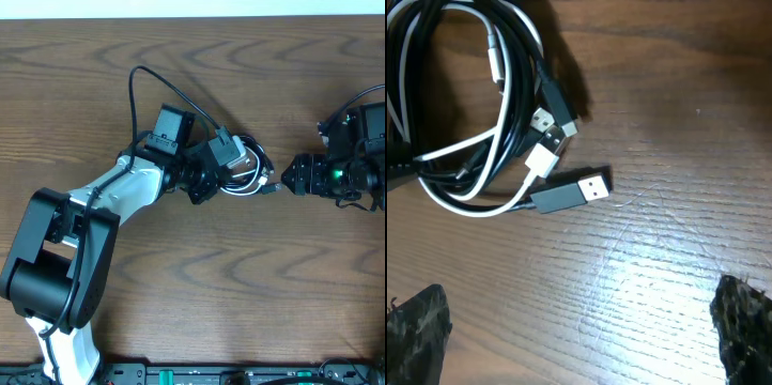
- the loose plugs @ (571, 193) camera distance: 17.3 centimeters
